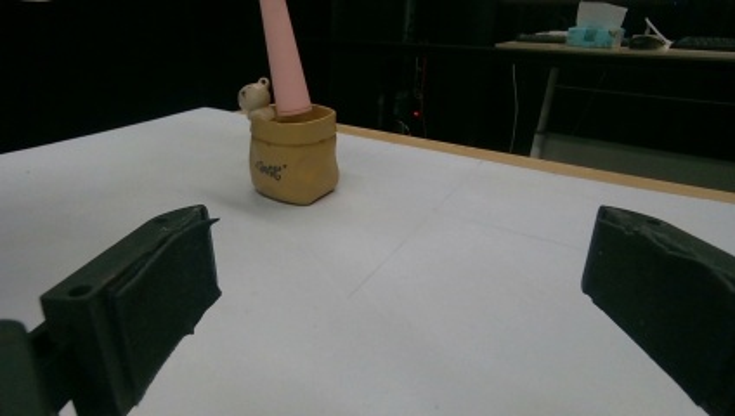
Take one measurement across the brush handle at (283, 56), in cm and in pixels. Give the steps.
True size: about 2.5 cm
Opposite edges: (270, 59), (299, 54)
Size in pixels = sqrt((299 - 270)^2 + (59 - 54)^2) = 29 px
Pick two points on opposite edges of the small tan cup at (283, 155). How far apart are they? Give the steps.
True size: about 7.9 cm
Opposite edges: (249, 158), (336, 153)
Size in pixels = sqrt((336 - 249)^2 + (158 - 153)^2) = 87 px
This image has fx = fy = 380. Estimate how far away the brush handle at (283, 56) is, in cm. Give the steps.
Depth = focal length * true size / size in pixels = 380 * 2.5 / 29 = 32.8 cm
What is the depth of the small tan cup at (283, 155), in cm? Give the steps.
Depth = focal length * true size / size in pixels = 380 * 7.9 / 87 = 34.5 cm
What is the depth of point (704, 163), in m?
1.339
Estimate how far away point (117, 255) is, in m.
0.066
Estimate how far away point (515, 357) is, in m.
0.192
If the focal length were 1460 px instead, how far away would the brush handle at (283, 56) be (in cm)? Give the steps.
Depth = focal length * true size / size in pixels = 1460 * 2.5 / 29 = 125.9 cm
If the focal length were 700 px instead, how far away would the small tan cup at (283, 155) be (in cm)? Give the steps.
Depth = focal length * true size / size in pixels = 700 * 7.9 / 87 = 63.6 cm
